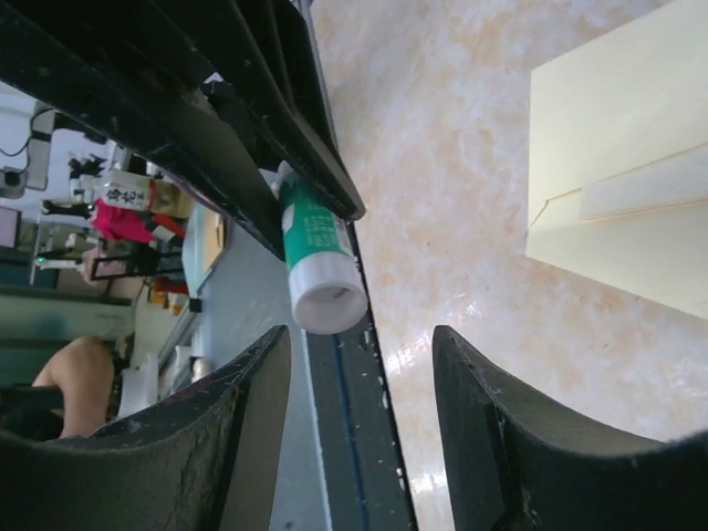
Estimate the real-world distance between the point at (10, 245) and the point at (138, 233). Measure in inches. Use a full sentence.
The direct distance between the point at (10, 245) and the point at (138, 233) works out to 48.4 in.
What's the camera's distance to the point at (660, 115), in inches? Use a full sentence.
The camera sees the point at (660, 115) at a depth of 9.4 in.
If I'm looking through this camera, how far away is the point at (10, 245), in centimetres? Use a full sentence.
The point at (10, 245) appears at a camera distance of 348.7 cm.
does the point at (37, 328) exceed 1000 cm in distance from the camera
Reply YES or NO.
NO
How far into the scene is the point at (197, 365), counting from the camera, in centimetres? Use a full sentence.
From where the picture was taken, the point at (197, 365) is about 83.4 cm away.
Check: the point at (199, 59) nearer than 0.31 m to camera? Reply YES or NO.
YES
